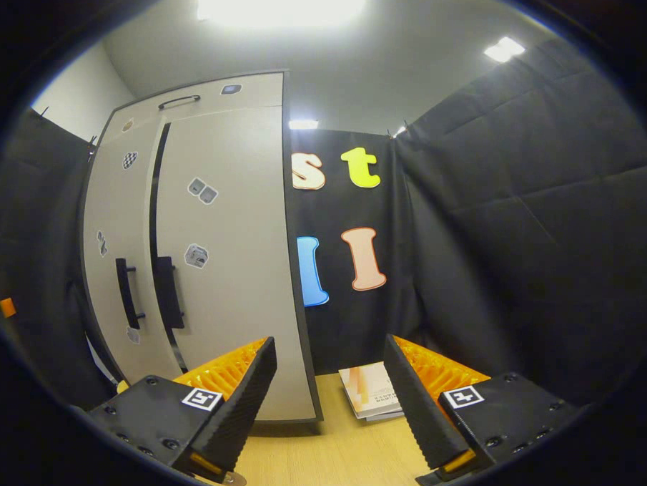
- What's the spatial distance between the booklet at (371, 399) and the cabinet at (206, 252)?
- 0.573 metres
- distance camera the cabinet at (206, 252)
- 0.357 metres
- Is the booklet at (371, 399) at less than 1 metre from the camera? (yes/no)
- yes
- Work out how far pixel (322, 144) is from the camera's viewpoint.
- 1.127 metres
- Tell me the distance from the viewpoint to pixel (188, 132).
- 0.344 metres
